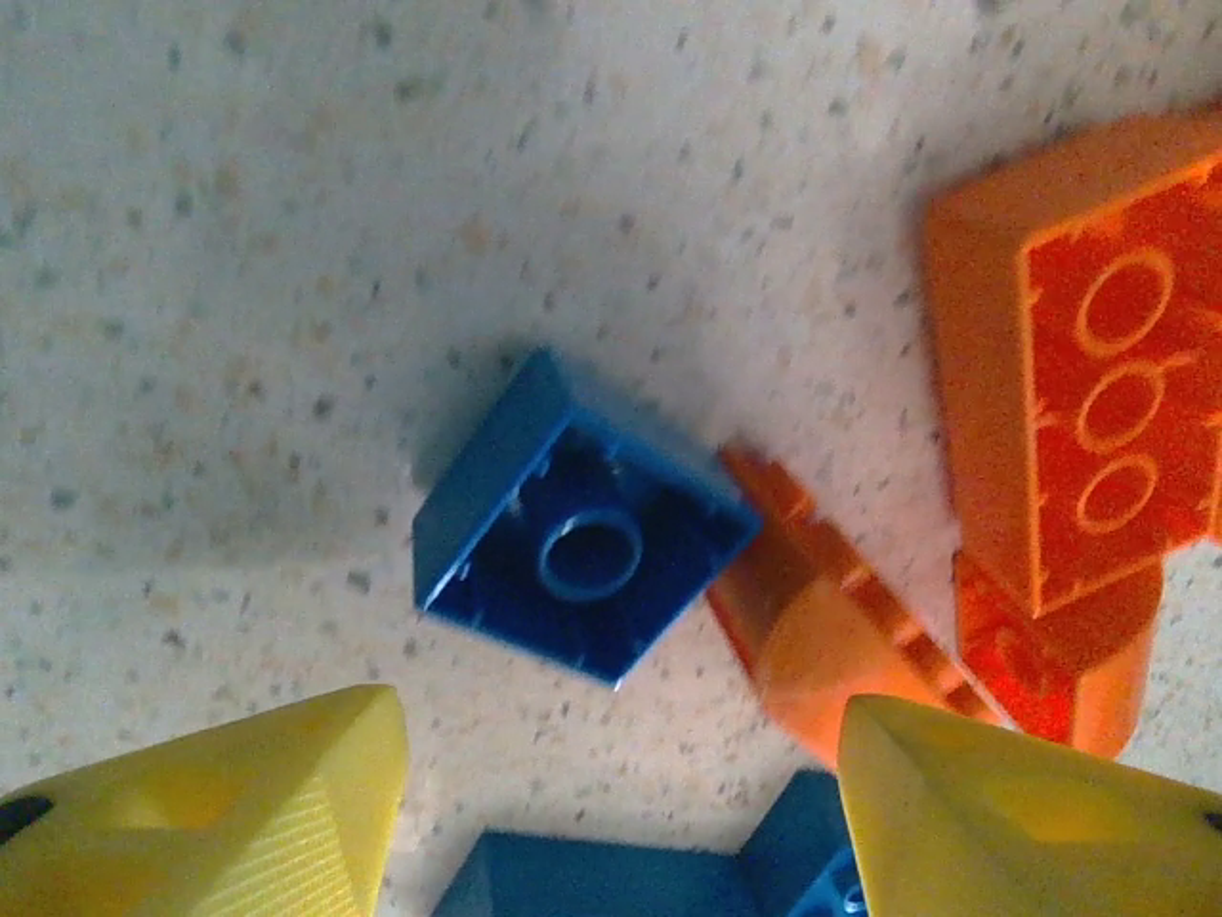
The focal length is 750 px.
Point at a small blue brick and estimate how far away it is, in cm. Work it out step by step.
Pixel: (575, 526)
Endpoints: (460, 455), (679, 612)
Span in the image = √((679 - 460)² + (612 - 455)²) = 269 px
Actual span ≈ 3.6 cm
Distance from the camera = focal length · actual span / span in the image = 750 · 3.6 / 269 = 10.0 cm
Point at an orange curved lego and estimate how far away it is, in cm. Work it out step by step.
Pixel: (821, 635)
Endpoints: (751, 678), (873, 573)
Span in the image = √((873 - 751)² + (678 - 573)²) = 161 px
Actual span ≈ 2.1 cm
Distance from the camera = focal length · actual span / span in the image = 750 · 2.1 / 161 = 9.8 cm
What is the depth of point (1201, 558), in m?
0.16
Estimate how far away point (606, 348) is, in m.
0.10
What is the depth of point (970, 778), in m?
0.07
